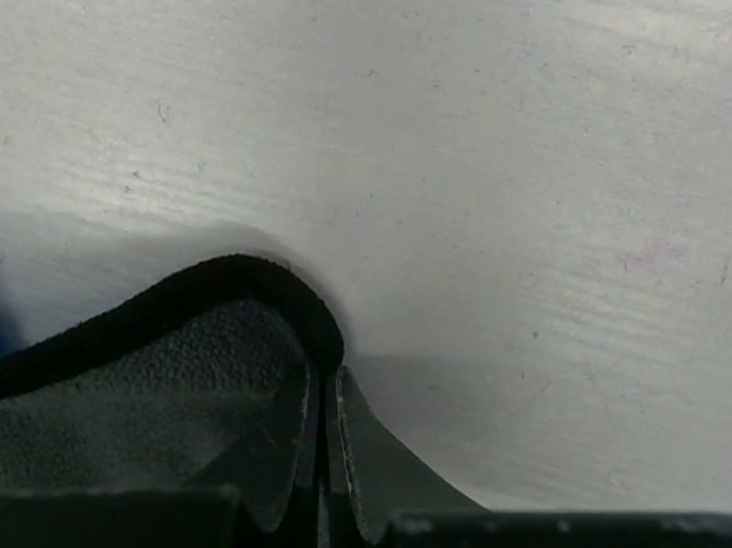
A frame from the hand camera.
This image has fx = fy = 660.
Please tell me the depth of point (453, 473) as seen from the camera. Use centimetres. A rough figure will do. 15 centimeters
Tell me how far into the scene point (258, 256) sits, measured from the camera. Use centimetres. A rough figure will do. 14 centimeters
how far is point (453, 473) from point (248, 334) in real life
Use centimetres. A rough figure will do. 6 centimeters
Would point (507, 42) be more than 20 centimeters from the camera in this shot? No
Tell me how far into the scene point (585, 176) sits, measured from the camera. Use centimetres. A rough figure will do. 13 centimeters
What's the distance to point (248, 334) from the camera position in centimetres? A rough figure will do. 15 centimeters
camera to point (574, 483) distance pls
Use centimetres. A rough figure will do. 15 centimeters
